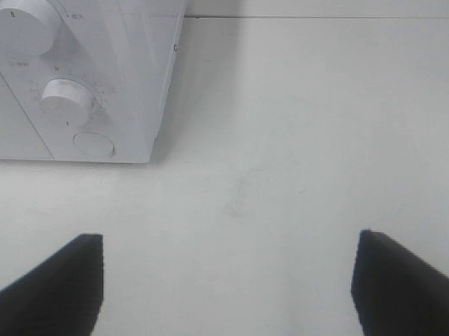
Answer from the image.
Looking at this photo, what's the depth of the microwave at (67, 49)? In cm, please. Roughly is fine. Digits only. Answer: 30
Looking at this photo, what's the depth of the round button at (26, 20)? In cm, please. Roughly is fine. Digits only. Answer: 26
What planar nudge makes the fingers point straight at the microwave? In cm, please. Roughly is fine. Digits only. Positive means right and down. Answer: -11, -3
In the left-right direction, how far is the round button at (26, 20) from the fingers? In cm, please. Roughly is fine. Digits only. Positive means right. Answer: -12
